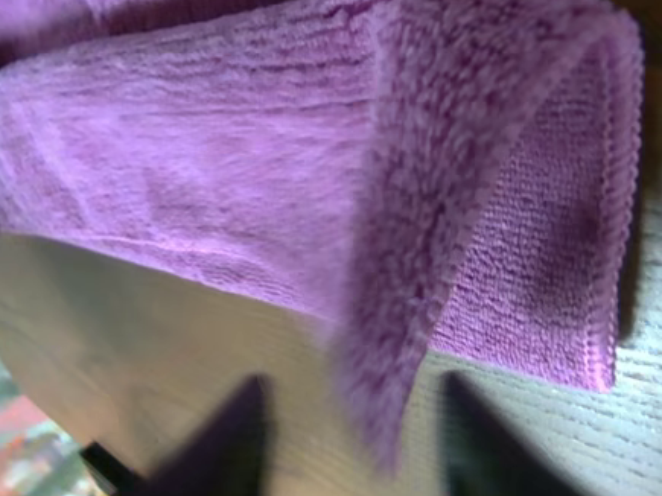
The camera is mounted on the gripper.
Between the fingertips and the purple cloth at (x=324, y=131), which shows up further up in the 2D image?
In the 2D image, the purple cloth at (x=324, y=131) appears further up.
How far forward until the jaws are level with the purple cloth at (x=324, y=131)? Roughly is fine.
The along-axis distance from the fingertips to the purple cloth at (x=324, y=131) works out to 4 centimetres.
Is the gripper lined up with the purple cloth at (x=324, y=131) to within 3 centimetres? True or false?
false
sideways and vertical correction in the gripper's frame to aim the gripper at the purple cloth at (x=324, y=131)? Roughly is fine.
The alignment correction needed for the purple cloth at (x=324, y=131) in the gripper's own frame is 1 centimetre left and 4 centimetres up.
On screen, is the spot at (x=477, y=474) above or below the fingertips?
The spot at (x=477, y=474) appears below the fingertips in the photo.
